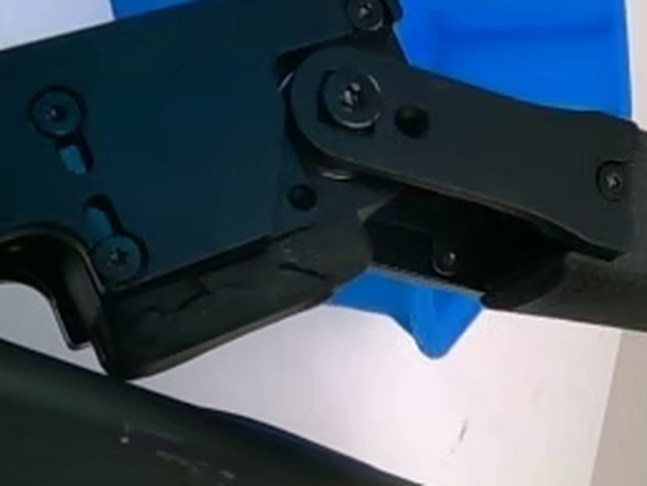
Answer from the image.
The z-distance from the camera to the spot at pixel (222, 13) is 8.4 centimetres.
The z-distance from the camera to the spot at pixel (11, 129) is 7.7 centimetres.
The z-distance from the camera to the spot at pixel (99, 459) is 6.4 centimetres.
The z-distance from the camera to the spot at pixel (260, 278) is 8.4 centimetres.
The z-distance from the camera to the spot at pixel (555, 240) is 8.9 centimetres.
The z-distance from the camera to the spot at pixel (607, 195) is 8.9 centimetres.
